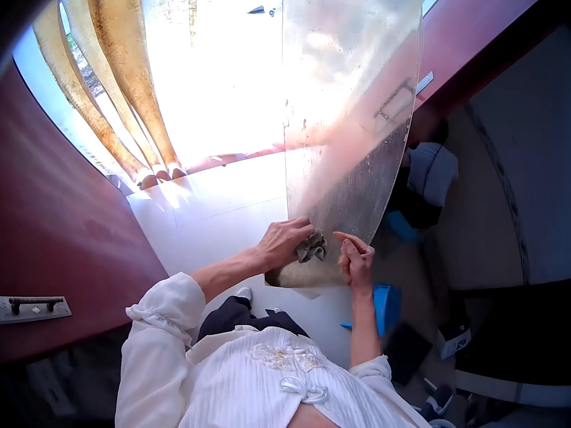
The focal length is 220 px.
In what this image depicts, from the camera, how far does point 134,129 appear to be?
89.3 cm

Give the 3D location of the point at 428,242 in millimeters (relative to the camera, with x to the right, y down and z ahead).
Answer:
(1110, 211, 1443)

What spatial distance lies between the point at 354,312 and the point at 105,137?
1349 millimetres

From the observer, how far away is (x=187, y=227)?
1409 mm

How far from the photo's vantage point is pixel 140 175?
4.413 feet

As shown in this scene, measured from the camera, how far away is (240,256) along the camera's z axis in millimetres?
392

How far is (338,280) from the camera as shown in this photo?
445 millimetres

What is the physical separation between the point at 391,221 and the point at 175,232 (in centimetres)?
144.5

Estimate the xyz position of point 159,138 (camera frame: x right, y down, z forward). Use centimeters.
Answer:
(-75.5, -45.5, 110.2)

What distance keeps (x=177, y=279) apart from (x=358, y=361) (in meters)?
0.374

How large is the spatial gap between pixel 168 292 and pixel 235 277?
12.3cm

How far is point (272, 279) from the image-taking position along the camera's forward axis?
0.570 meters

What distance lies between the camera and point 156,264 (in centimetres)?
107.6

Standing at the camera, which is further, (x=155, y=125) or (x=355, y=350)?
(x=155, y=125)

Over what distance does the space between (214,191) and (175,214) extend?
32.6 centimetres

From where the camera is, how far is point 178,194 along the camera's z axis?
1513mm

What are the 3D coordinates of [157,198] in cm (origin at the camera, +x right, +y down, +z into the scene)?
(-99.5, -13.1, 150.9)

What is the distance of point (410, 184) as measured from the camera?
1.267 metres

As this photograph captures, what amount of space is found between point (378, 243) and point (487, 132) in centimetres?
119.5

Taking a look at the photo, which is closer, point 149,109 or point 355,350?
point 355,350

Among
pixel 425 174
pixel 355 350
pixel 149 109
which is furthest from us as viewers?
pixel 425 174

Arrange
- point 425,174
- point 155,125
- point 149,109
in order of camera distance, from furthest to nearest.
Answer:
point 425,174 > point 155,125 > point 149,109

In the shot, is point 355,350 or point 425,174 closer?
point 355,350
